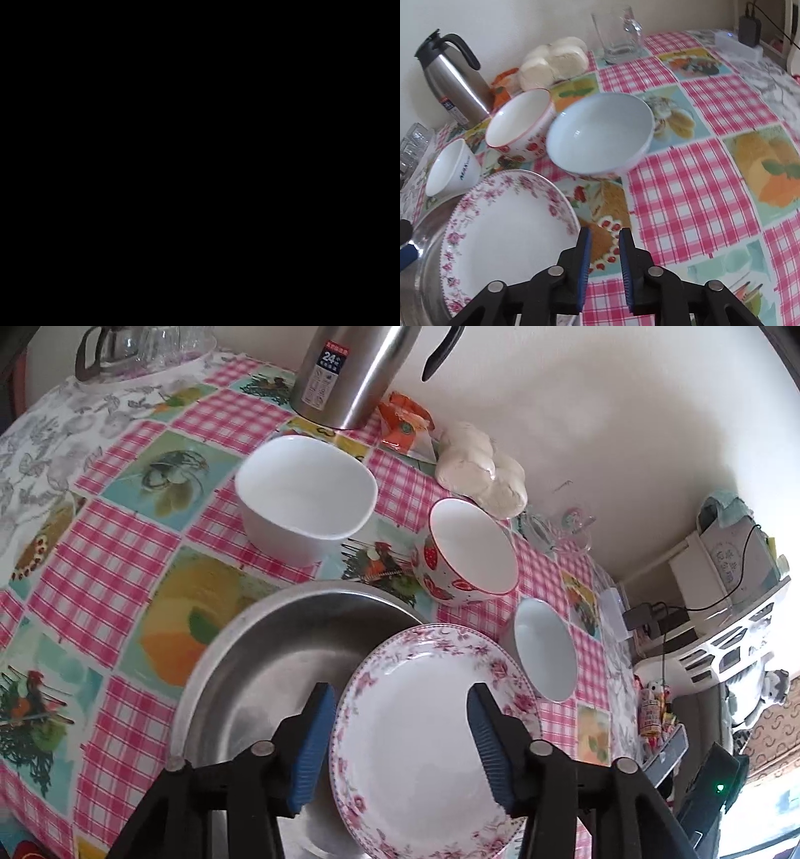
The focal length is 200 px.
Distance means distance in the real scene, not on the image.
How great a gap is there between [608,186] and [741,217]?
0.488 feet

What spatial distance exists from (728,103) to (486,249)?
14.39 inches

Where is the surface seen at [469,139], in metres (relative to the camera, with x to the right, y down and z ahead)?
(-0.316, -0.062, 0.401)

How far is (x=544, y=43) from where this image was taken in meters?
0.465

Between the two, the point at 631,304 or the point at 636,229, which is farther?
the point at 636,229

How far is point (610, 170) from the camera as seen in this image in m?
0.167

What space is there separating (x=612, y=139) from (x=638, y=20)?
430mm

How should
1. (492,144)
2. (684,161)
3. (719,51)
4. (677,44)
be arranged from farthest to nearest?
(677,44), (719,51), (492,144), (684,161)

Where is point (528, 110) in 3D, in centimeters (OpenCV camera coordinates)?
(-11.4, -8.6, 29.6)

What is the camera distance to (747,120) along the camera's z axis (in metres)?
0.212

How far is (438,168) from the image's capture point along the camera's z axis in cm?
28.7

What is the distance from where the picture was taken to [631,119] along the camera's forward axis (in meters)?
0.216

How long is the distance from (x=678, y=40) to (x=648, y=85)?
21.5cm

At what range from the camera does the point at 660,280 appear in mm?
65

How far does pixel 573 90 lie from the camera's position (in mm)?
354

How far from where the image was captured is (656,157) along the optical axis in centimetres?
22.4

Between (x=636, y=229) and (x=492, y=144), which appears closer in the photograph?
(x=636, y=229)

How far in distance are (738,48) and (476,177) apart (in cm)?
57.8

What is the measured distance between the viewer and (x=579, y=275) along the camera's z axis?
0.070 metres

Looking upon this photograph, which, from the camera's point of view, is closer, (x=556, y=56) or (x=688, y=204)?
(x=688, y=204)

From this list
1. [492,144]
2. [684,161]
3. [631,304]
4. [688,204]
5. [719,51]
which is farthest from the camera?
[719,51]

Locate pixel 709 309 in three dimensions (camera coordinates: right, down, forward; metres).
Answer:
(0.039, 0.051, 0.048)

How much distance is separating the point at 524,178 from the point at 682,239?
160 mm
